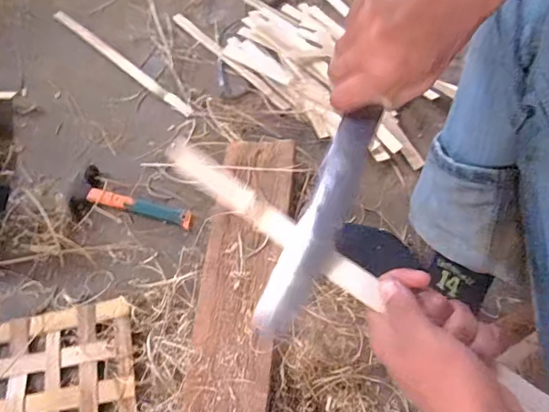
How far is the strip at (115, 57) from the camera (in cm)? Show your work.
Edges: (55, 13), (192, 115)
Actual size ≈ 34.2 cm
Size in the image = √((192 − 55)² + (115 − 13)²) = 171 px
Focal length ≈ 430 px
Depth = focal length × actual size / size in the image = 430 × 34.2 / 171 = 86.0 cm
